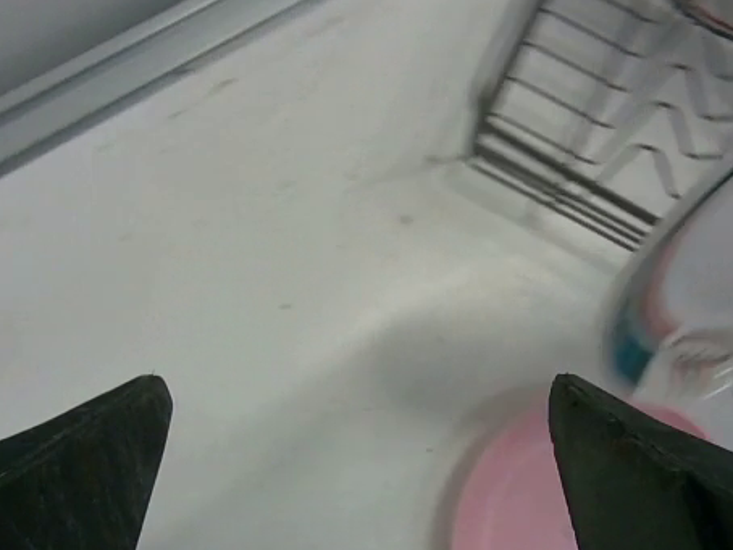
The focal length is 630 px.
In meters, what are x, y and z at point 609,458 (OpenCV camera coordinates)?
(0.043, 0.032, 0.108)

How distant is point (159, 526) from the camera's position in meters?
0.362

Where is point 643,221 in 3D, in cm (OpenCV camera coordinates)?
(19.0, -3.6, 43.1)

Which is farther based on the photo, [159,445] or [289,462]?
[289,462]

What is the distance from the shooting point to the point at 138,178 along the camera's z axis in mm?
406

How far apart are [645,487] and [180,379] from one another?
0.330 m

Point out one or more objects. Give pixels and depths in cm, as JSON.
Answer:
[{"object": "raised rail", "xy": [117, 84], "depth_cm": 42.0}]

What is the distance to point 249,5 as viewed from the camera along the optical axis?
44.3 cm

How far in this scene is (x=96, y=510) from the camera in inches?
4.32

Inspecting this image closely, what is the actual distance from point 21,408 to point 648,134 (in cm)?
44.6

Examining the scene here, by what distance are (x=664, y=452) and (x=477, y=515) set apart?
318mm

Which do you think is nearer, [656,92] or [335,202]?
[335,202]

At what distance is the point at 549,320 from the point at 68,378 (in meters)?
0.304

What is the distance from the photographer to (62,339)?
1.243 feet

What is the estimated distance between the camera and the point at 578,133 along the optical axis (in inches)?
17.36

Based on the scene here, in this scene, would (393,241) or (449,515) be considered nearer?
(449,515)

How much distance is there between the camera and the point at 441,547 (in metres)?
0.378

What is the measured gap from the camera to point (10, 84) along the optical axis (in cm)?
41.8
